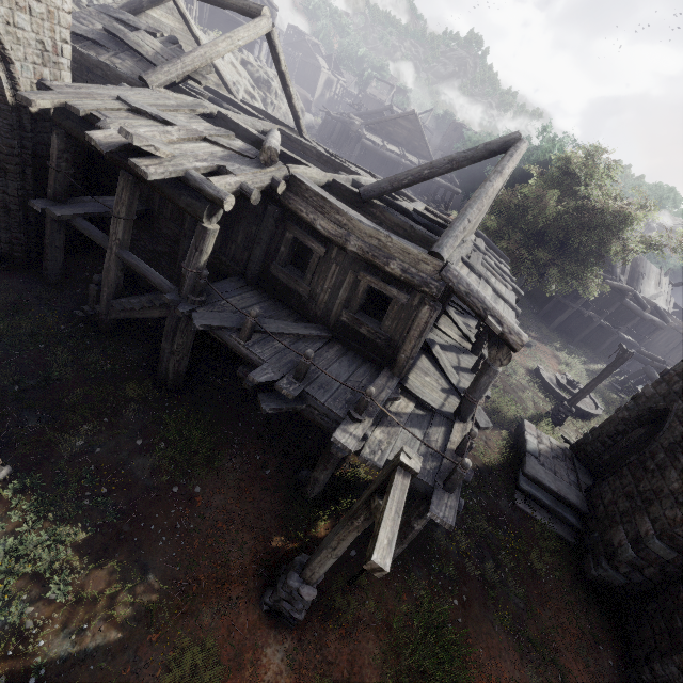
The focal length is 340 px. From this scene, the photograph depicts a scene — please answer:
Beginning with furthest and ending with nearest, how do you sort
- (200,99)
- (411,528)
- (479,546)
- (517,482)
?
(517,482) > (200,99) > (479,546) > (411,528)

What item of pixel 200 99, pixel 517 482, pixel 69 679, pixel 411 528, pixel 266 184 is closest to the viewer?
pixel 69 679

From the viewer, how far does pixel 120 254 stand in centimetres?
830

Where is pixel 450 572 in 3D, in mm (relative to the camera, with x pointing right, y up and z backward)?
(2698, -5698, -8422)

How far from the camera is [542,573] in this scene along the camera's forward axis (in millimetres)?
9867

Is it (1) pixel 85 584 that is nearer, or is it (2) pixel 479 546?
(1) pixel 85 584

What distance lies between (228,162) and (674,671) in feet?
51.3

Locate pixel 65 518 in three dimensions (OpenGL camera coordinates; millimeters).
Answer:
(-4995, -3198, -6184)

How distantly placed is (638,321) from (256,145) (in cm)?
3496

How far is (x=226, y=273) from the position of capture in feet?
32.6

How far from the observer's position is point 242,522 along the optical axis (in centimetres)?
741

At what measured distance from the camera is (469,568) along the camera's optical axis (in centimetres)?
894

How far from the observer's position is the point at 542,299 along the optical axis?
34562mm

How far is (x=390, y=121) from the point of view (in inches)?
1275

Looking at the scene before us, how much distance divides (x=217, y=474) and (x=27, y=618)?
3.55 metres

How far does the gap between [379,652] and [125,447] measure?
6.76m

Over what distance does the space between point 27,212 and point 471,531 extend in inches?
606

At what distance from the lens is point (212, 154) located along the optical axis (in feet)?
24.7

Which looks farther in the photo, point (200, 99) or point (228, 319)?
point (200, 99)

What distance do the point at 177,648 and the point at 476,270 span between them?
10252 millimetres

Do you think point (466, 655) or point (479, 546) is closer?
point (466, 655)

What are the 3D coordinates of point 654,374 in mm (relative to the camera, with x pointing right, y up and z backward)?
(21525, -2237, -23469)

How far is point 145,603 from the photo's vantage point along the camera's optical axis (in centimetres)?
586
